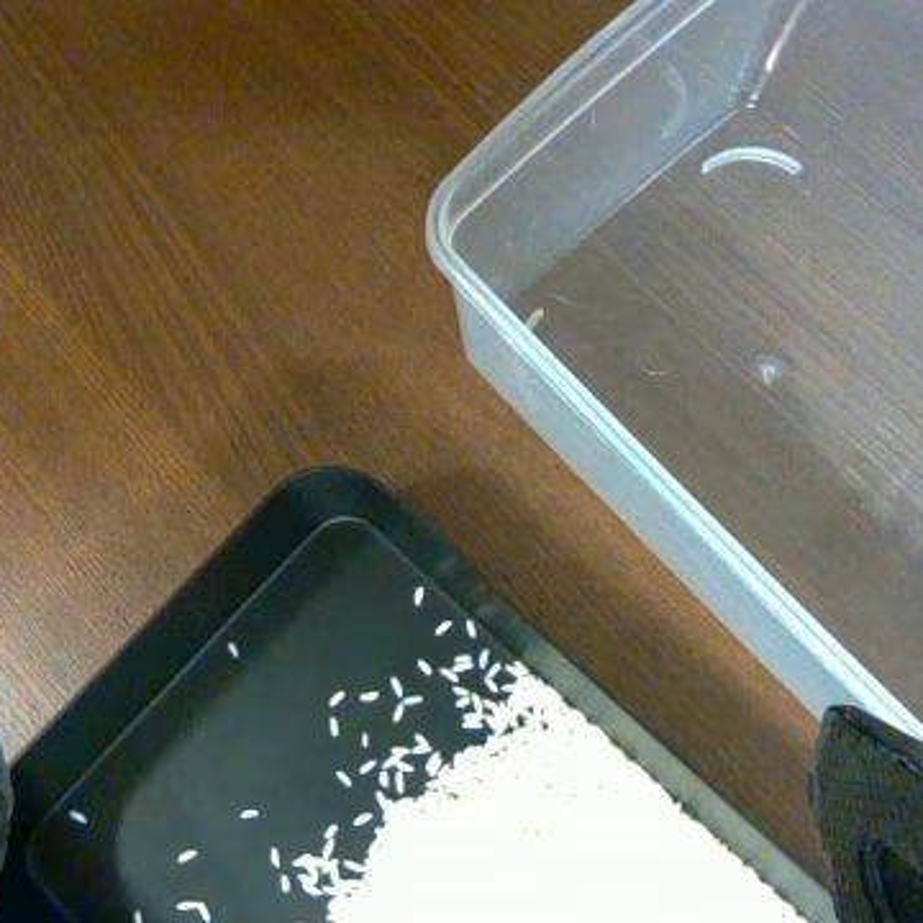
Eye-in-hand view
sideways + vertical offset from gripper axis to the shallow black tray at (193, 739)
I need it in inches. left: 3.0; down: 5.6
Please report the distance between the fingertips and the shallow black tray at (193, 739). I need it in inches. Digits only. 8.6
